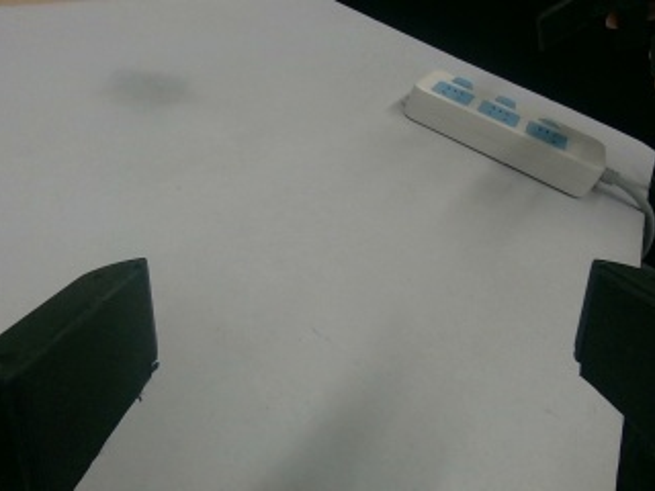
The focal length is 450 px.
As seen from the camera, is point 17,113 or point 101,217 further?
point 17,113

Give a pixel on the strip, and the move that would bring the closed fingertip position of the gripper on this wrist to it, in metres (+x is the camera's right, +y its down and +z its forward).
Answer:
[504,127], offset (0.133, -0.102, 0.243)

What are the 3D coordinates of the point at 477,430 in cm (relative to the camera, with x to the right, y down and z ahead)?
(6.3, 7.7, 18.5)

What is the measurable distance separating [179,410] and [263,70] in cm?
30.3

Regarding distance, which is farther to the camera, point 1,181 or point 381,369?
point 1,181

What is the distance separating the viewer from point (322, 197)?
0.273 m

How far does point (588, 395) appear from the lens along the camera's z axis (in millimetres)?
213

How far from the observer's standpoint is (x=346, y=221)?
26.2cm

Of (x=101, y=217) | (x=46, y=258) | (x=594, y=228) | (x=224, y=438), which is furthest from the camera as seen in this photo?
(x=594, y=228)

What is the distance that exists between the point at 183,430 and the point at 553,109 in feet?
1.637

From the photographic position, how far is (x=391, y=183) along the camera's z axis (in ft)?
1.001

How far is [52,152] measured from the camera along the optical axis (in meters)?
0.240

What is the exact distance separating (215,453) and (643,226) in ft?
1.226

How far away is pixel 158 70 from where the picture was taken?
0.335m

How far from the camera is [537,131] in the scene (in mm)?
362

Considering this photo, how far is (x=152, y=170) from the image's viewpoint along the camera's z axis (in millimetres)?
250

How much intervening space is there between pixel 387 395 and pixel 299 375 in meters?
0.038

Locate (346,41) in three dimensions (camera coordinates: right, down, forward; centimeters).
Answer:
(2.1, -22.4, 48.7)
